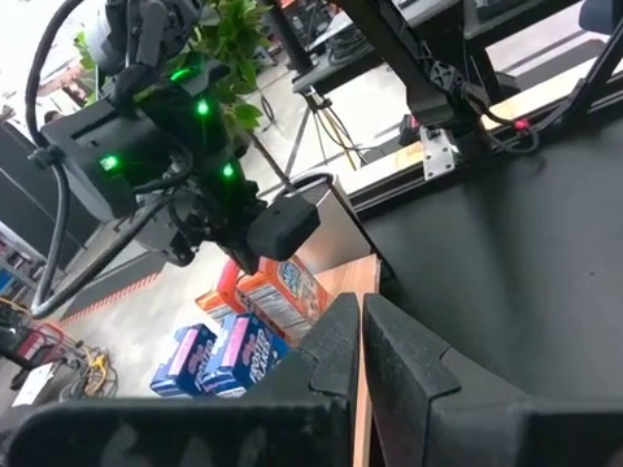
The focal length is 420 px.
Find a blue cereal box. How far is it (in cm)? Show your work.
Pixel: (249, 349)
Endpoints: (206, 389), (266, 324)
Apparent size = sqrt((266 - 206)**2 + (389 - 324)**2) = 88 px
Actual size ~ 8.2 cm
Distance = focal length * actual size / apparent size = 420 * 8.2 / 88 = 39.1 cm
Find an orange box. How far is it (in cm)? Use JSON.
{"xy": [284, 289], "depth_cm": 48.7}
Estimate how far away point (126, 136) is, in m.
0.300
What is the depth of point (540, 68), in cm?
217.8
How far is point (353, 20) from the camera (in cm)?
50.1
